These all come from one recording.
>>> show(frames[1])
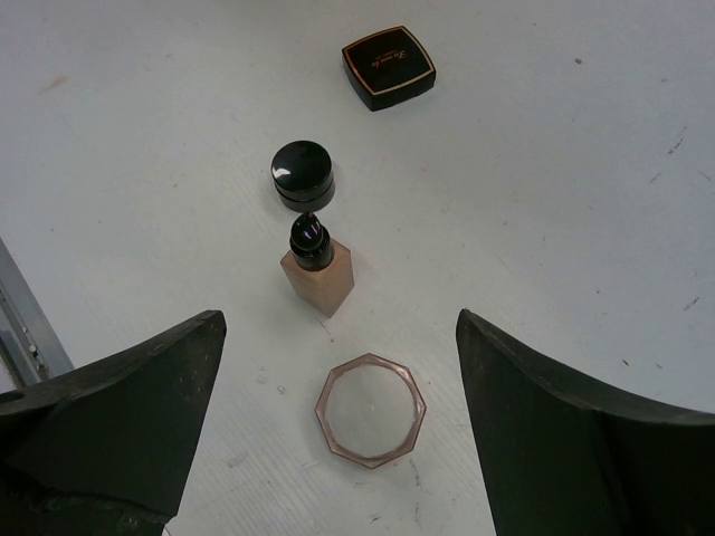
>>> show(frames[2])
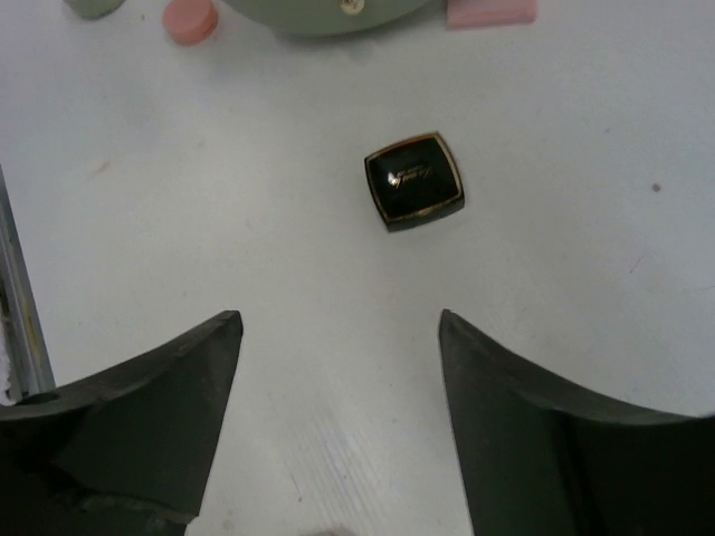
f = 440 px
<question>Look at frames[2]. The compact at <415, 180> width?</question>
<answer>Probably around 65 mm.</answer>
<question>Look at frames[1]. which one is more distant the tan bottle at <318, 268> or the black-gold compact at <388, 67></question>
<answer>I'd go with the black-gold compact.</answer>
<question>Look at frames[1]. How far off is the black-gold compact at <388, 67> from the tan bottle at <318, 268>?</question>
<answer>It's about 214 mm.</answer>
